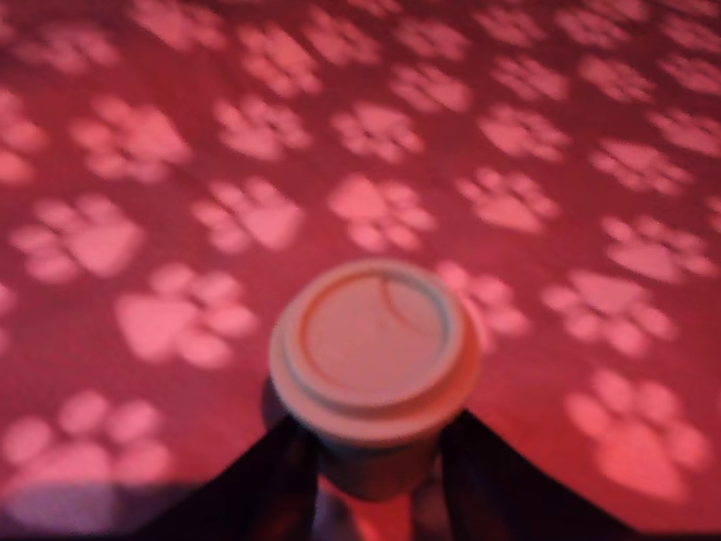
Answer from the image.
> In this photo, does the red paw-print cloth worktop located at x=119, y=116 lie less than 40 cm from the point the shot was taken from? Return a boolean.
true
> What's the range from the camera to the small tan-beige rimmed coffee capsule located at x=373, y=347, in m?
~0.093 m
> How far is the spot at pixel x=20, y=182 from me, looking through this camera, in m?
~0.178 m
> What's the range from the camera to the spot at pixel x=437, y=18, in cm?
~29.1 cm
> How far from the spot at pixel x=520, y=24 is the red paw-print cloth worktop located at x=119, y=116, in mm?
~196 mm
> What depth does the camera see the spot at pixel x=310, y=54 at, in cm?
~24.9 cm
